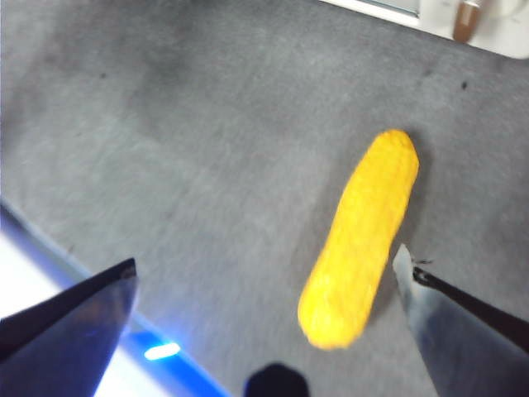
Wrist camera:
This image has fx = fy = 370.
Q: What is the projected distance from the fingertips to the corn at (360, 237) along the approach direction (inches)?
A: around 3.0 inches
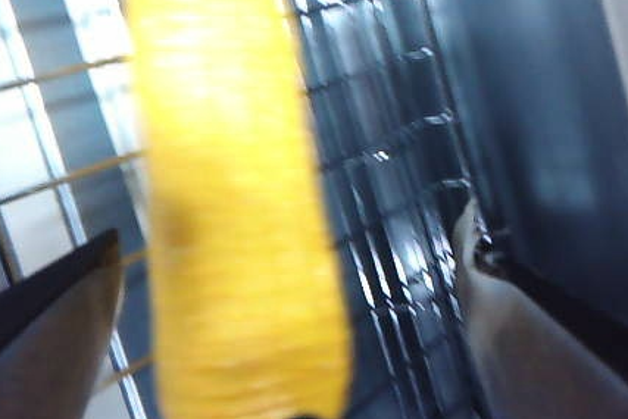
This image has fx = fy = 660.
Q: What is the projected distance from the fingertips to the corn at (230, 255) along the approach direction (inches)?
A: around 0.5 inches
